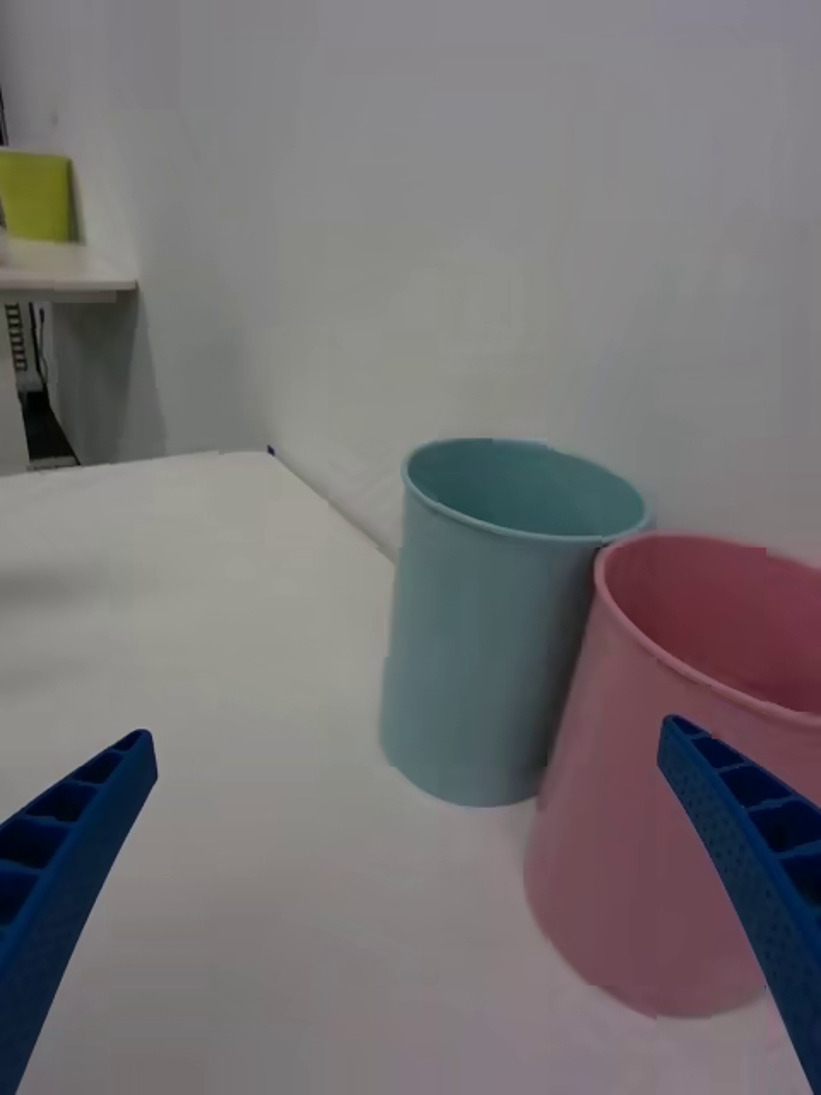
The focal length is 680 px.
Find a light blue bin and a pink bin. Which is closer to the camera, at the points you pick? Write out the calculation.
Light blue bin: pixel (495, 591), depth ≈ 39.1 cm
Pink bin: pixel (611, 864), depth ≈ 34.4 cm
Compare the depths: 34.4 < 39.1
Closer: pink bin
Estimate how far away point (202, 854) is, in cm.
41.9
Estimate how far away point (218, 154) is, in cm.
100.8
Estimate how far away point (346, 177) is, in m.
0.731
